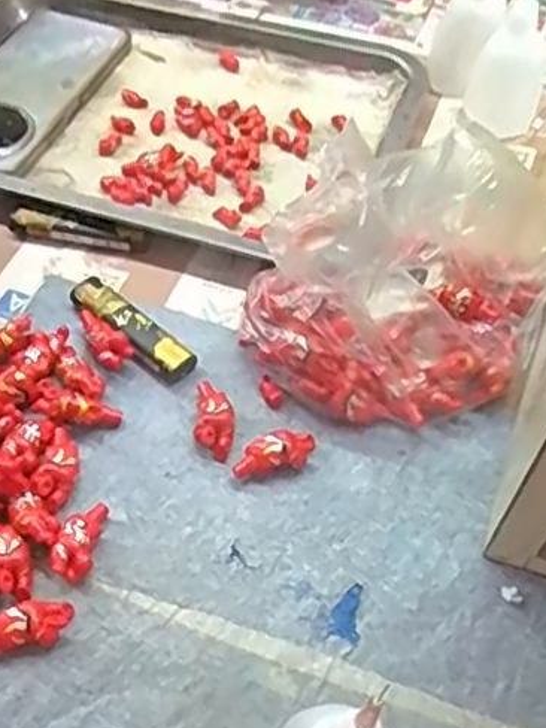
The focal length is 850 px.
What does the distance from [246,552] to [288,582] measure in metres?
0.023

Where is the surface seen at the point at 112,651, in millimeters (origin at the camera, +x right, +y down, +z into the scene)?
(-67, 120, 342)

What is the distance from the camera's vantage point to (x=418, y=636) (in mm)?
355

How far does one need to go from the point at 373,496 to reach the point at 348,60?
1.083ft

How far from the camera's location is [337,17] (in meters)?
0.645

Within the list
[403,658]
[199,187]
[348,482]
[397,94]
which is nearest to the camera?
[403,658]

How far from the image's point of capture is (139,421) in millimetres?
416

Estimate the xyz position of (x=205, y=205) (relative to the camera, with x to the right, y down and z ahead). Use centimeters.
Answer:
(-4.1, -9.3, 51.4)

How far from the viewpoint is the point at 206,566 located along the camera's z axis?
1.212 feet

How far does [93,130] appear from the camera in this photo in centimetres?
54.9

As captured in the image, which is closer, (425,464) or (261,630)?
(261,630)

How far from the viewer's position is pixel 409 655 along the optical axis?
0.350m

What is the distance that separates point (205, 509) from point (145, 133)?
0.273m

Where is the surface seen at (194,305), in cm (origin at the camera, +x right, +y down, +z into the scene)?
(-4.3, -3.1, 46.8)

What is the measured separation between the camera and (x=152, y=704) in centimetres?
32.9

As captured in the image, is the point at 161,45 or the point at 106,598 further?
the point at 161,45

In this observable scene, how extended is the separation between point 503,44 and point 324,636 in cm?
36.4

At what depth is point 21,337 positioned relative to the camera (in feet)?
1.401

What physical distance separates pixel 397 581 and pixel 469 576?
0.031m

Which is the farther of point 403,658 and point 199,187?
point 199,187

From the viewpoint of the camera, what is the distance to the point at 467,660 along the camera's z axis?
350mm

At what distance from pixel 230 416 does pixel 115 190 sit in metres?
0.181

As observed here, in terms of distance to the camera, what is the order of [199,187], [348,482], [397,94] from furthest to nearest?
1. [397,94]
2. [199,187]
3. [348,482]
